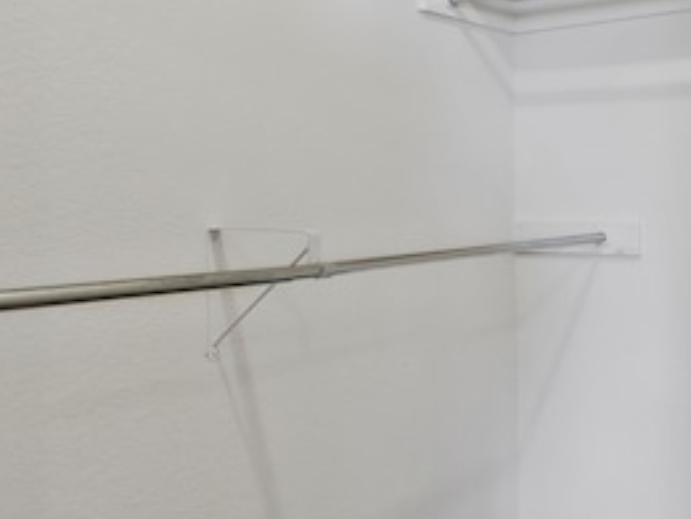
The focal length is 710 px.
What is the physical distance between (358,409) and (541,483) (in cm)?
84

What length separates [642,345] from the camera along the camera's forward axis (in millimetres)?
2080

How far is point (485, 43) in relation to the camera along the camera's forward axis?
88.3 inches

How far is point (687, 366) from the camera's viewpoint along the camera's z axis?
1976 mm

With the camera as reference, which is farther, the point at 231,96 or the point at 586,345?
the point at 586,345

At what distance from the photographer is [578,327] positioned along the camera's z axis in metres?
2.24

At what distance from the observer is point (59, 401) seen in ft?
4.87

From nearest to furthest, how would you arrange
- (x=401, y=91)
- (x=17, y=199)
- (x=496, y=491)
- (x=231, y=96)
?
(x=17, y=199) → (x=231, y=96) → (x=401, y=91) → (x=496, y=491)

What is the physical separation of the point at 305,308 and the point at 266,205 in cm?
27

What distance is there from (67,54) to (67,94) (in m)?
0.07

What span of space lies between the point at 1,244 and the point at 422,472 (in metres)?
1.24

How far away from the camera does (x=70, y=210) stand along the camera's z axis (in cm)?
148

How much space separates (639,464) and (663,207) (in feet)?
2.66

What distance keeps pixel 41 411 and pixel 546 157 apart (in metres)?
1.56

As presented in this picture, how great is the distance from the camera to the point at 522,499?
2.44 meters

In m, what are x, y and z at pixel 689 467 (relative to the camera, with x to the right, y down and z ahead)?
(1.03, 0.63, 1.99)

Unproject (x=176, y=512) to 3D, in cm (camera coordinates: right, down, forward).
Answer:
(-31, 51, 164)

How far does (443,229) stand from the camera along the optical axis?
2.15m

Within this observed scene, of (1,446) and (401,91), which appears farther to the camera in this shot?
(401,91)

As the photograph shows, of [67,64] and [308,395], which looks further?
[308,395]

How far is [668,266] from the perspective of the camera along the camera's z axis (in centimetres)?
200

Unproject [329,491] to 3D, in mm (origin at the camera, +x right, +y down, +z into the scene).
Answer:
(-12, 572, 1903)

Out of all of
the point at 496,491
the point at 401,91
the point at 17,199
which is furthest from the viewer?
the point at 496,491
